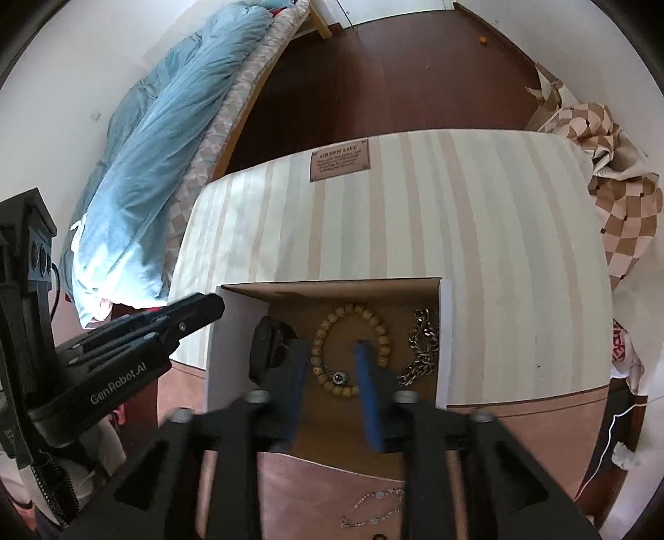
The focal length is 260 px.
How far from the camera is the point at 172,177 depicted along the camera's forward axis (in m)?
0.41

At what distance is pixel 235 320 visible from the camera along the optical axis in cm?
21.6

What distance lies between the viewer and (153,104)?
0.49 m

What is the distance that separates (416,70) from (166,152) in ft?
3.75

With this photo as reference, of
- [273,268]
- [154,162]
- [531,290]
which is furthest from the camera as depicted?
[154,162]

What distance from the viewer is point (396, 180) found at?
0.24 meters

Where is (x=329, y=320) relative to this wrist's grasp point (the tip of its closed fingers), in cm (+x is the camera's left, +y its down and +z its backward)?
(0.2, -0.3, -9.4)

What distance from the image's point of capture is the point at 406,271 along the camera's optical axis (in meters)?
0.21

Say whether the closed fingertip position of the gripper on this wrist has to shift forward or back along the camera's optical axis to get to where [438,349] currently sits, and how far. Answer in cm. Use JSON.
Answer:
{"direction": "forward", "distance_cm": 5.2}

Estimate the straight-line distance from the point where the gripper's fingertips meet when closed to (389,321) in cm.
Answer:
9.0

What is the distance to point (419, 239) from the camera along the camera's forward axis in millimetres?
214

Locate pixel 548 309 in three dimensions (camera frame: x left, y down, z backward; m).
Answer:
(-0.176, 0.021, -0.149)

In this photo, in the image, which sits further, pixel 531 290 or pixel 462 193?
pixel 462 193

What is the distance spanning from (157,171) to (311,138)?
0.77m

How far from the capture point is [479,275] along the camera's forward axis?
184 millimetres

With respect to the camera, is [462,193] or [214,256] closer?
[462,193]

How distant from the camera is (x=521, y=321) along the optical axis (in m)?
0.16

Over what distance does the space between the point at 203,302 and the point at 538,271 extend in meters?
0.26

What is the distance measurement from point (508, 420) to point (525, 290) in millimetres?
105

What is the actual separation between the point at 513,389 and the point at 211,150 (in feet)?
2.19

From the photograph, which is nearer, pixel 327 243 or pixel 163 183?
pixel 327 243

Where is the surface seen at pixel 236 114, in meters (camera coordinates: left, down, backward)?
(0.247, -0.442, -0.537)

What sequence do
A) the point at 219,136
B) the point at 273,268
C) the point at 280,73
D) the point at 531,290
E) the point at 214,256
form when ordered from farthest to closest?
the point at 280,73 → the point at 219,136 → the point at 214,256 → the point at 273,268 → the point at 531,290

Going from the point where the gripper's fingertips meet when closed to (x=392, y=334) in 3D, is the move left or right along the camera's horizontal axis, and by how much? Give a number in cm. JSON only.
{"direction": "right", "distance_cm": 5.0}

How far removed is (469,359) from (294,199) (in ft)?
0.81

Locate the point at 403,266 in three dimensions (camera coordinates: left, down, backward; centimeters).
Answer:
(-6.3, -1.4, -21.5)

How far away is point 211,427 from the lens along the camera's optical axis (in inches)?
2.47
